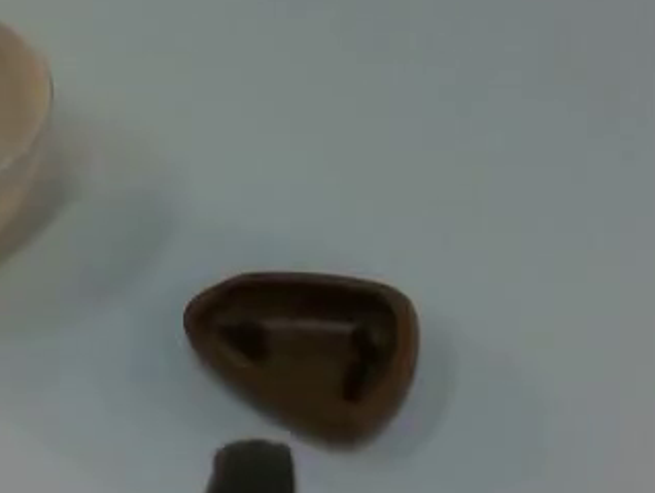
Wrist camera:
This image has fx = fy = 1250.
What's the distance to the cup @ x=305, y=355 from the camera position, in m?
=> about 0.519 metres
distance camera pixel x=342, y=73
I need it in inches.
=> about 25.9 inches
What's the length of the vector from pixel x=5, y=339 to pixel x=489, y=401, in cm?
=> about 20.1 centimetres
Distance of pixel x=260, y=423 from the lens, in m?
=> about 0.499 metres
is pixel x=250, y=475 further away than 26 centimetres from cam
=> no
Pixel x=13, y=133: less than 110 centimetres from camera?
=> yes
